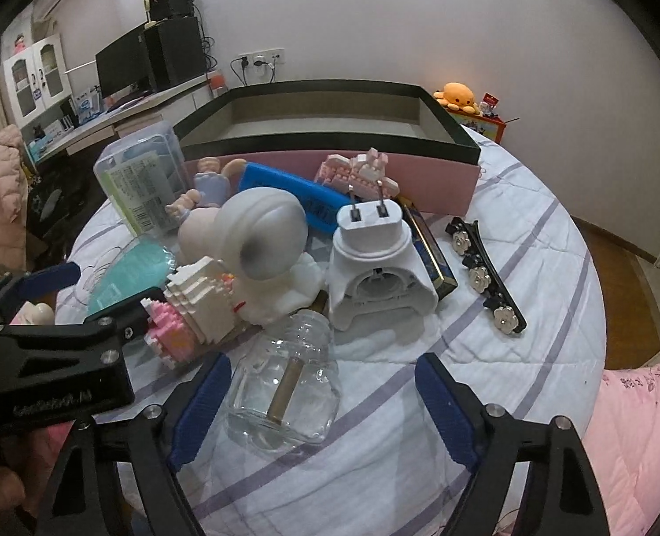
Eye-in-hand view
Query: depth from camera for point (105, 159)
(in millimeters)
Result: In this image, the depth of point (105, 159) is roughly 124 mm.
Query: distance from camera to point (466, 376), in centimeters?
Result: The depth of point (466, 376) is 11.5 cm.
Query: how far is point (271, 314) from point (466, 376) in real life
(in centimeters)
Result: In the real scene, point (466, 376) and point (271, 314) are separated by 10.1 cm, point to point.
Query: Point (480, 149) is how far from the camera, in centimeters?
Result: From where the picture was taken, point (480, 149) is about 15.8 cm away.
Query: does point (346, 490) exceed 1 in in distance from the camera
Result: yep
